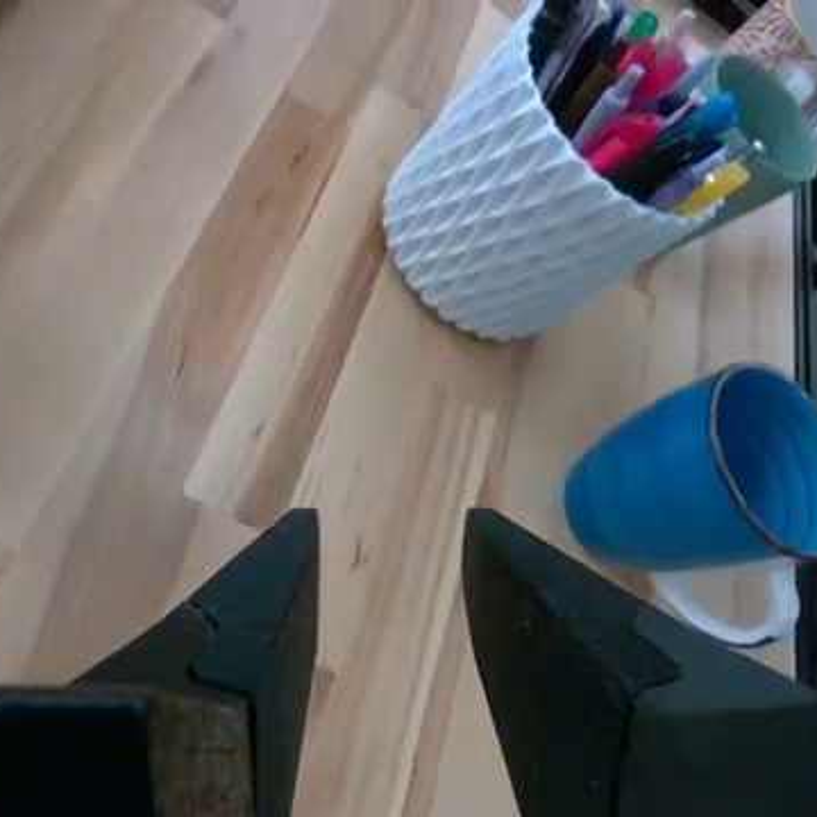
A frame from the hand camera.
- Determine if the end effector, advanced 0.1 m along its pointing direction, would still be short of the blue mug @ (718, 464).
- Yes.
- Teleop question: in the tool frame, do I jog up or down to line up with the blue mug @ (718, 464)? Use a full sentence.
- In the gripper's frame, the vertical direction toward the blue mug @ (718, 464) is down.
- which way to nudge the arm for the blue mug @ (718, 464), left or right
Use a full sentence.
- Compared with the jaws, the blue mug @ (718, 464) is off to the right.
